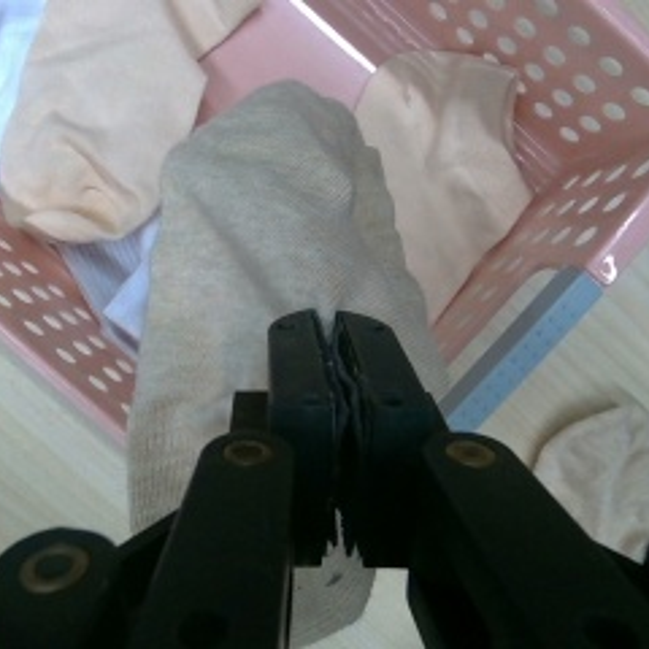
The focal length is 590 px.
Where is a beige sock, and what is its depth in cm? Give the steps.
Position in the image: (436, 101)
Edge pixels: (421, 51), (488, 251)
Size in pixels = sqrt((488 - 421)^2 + (251 - 51)^2) = 211 px
Physical size: about 9.4 cm
Depth = focal length * physical size / size in pixels = 590 * 9.4 / 211 = 26.3 cm
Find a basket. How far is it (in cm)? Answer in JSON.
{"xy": [615, 114], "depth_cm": 21.6}
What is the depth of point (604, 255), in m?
0.190
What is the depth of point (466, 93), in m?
0.249
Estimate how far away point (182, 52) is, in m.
0.250
